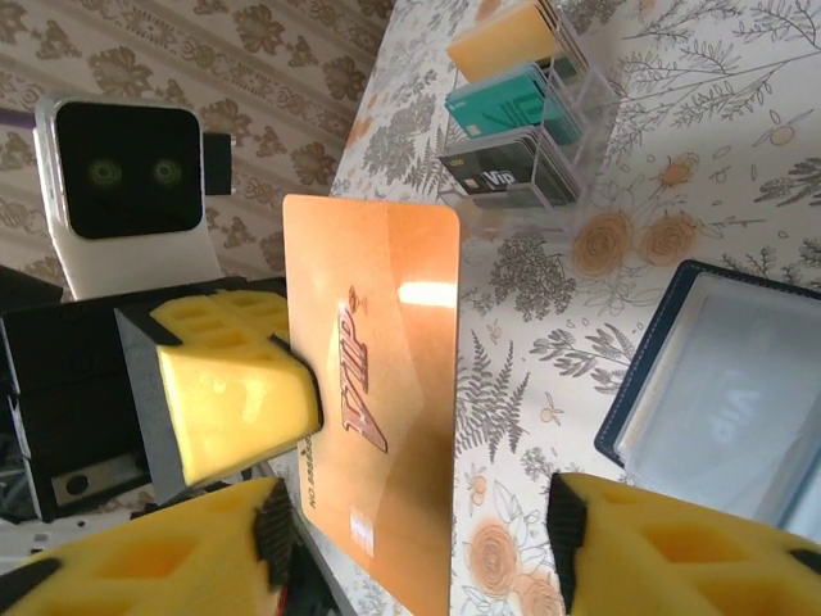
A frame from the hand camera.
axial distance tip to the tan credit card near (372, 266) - 1.8 cm
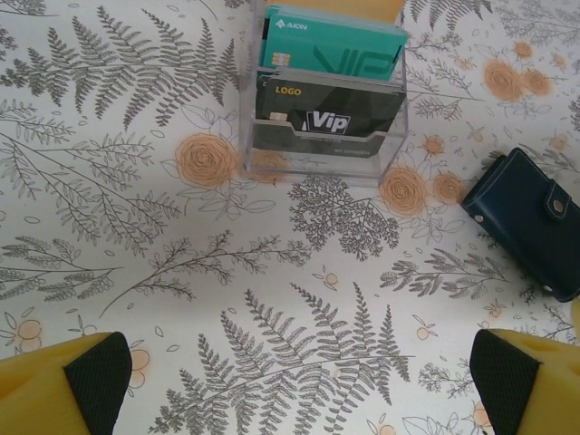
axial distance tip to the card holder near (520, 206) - 17.7 cm
